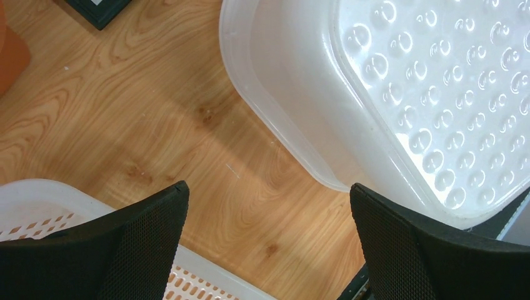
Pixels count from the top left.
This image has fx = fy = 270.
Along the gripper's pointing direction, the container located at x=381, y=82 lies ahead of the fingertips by 5.3 centimetres.
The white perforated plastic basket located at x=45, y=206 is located 14.4 centimetres from the end effector's fingertips.
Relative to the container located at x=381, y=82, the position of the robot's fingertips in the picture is lower.
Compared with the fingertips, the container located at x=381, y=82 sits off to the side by 6.6 centimetres to the right.
